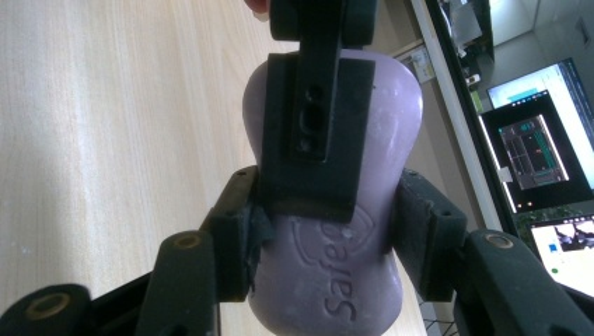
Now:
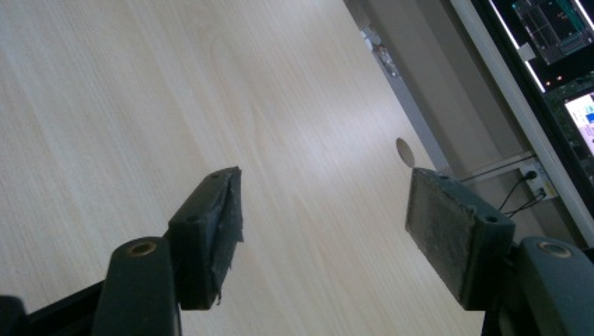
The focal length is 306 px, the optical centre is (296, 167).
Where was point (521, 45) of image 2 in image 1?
[502, 167]
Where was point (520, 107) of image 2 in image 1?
[493, 225]
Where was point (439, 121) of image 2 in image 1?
hidden
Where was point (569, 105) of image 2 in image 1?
[535, 231]
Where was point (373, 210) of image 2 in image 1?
hidden
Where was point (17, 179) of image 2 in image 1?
[50, 263]
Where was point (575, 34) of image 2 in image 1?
[547, 169]
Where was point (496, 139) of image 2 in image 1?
hidden
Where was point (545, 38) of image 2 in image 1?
[522, 165]
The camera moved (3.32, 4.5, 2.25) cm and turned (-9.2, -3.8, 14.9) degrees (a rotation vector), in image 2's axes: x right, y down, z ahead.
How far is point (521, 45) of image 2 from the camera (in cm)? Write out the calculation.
Match in image 1: (502, 167)
Lens distortion: small
With the camera's turn undone = (502, 167) rotated by (9.2, 3.8, -14.9) degrees = (525, 56)
Disparity in y = 56 - 45 = 11 px
Pixels from centre = 56 - 167 = -111 px
Depth = (focal length × move down - pixels from centre × move ahead) / disparity = (306 × 4.5 - (-111) × 2.25) / 11 = (1377 - (-249.75)) / 11 = 1626.75 / 11 = 147.9 cm
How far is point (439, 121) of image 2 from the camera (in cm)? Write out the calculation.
Match in image 1: hidden, so can't triangulate
Depth by eye ≈ 177.5 cm
